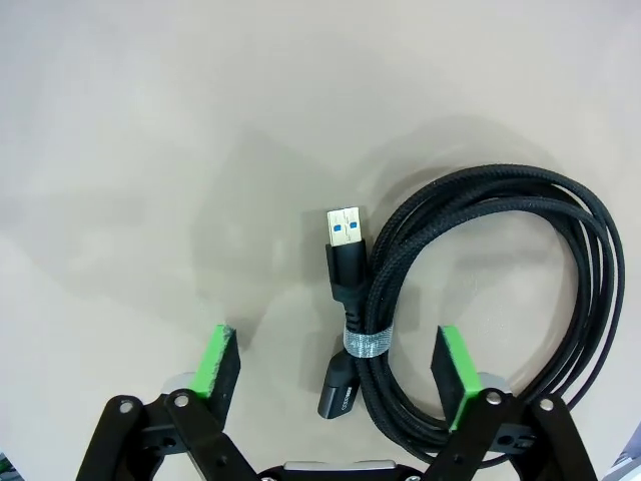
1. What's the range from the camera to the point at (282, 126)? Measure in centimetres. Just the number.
12.2
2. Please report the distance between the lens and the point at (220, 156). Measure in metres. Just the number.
0.124
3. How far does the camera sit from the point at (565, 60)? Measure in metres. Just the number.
0.116
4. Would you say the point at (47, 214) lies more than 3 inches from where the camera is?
yes
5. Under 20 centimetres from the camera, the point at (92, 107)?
yes
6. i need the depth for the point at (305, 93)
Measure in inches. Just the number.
4.7
